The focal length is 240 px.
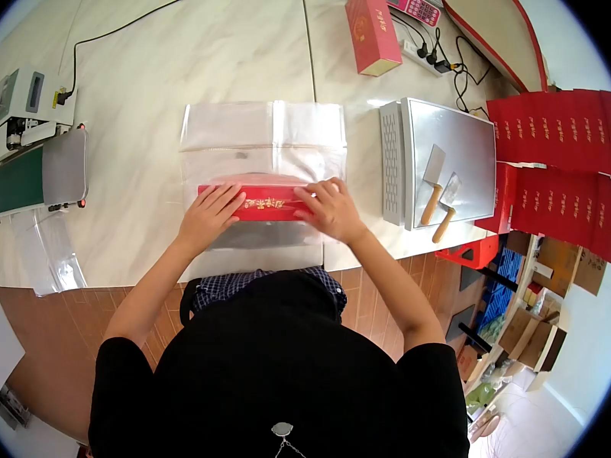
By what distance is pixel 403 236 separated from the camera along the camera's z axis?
0.671 meters

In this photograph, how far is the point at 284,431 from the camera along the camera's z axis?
14.5cm

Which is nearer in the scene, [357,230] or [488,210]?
[357,230]

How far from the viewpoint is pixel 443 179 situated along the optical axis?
509 millimetres

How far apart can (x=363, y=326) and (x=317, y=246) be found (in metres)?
1.230

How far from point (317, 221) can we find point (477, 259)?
142.3cm

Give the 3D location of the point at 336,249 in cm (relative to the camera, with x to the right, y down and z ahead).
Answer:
(8.3, 5.5, 63.2)

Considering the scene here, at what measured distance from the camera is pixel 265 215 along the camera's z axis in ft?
1.433

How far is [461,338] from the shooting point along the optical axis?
7.396 feet

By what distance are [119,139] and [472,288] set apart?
9.713ft

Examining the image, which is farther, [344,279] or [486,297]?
[486,297]

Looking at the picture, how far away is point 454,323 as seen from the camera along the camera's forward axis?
2.163m

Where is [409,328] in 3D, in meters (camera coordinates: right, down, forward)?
(0.176, 0.163, 0.339)

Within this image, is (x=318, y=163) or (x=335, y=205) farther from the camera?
(x=318, y=163)

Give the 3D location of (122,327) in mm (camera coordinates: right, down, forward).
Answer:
(-277, 153, 254)

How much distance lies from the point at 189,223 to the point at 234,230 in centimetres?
23.4

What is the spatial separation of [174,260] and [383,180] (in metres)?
0.535

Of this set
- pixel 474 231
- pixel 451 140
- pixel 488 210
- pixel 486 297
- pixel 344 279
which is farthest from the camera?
pixel 486 297

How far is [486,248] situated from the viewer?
1.217m

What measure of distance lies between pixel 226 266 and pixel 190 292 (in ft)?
0.397

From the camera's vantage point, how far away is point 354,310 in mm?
1607

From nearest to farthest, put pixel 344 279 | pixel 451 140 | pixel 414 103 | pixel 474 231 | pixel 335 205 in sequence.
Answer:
pixel 335 205
pixel 414 103
pixel 451 140
pixel 474 231
pixel 344 279

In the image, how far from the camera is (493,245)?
3.985 ft
